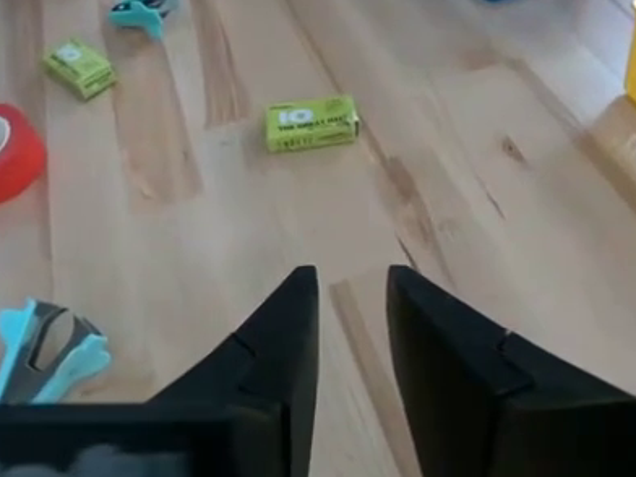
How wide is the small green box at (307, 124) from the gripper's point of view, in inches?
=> 1.1 in
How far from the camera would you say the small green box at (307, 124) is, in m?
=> 0.305 m
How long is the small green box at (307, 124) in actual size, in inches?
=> 2.1 in
